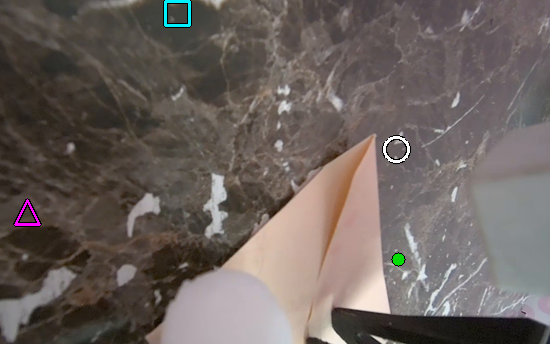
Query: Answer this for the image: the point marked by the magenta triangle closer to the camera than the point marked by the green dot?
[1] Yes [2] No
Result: [1]
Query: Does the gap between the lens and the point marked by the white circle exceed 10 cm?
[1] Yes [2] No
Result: [1]
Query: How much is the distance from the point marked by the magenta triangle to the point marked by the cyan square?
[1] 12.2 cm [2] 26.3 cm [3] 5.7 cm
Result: [3]
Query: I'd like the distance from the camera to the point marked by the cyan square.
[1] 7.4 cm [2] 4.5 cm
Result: [1]
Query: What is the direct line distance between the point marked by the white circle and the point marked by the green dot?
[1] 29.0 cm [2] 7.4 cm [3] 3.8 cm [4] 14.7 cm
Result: [2]
